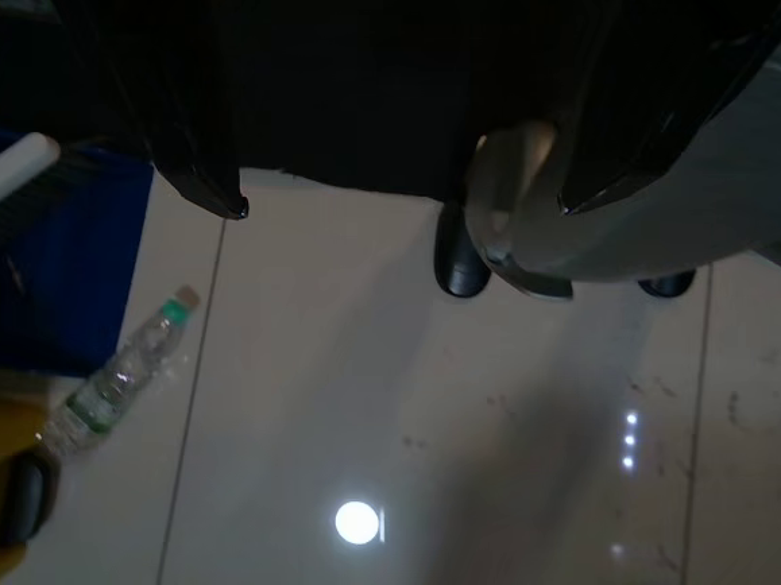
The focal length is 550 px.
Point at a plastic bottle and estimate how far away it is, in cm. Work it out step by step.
Location: (85, 417)
Edges: (51, 452), (192, 311)
Apparent span = √((192 − 51)² + (452 − 311)²) = 199 px
Physical span ≈ 21.3 cm
Depth = focal length × physical span / apparent span = 550 × 21.3 / 199 = 58.9 cm
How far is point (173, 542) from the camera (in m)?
0.600
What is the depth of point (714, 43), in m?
0.069
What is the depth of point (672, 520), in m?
0.586
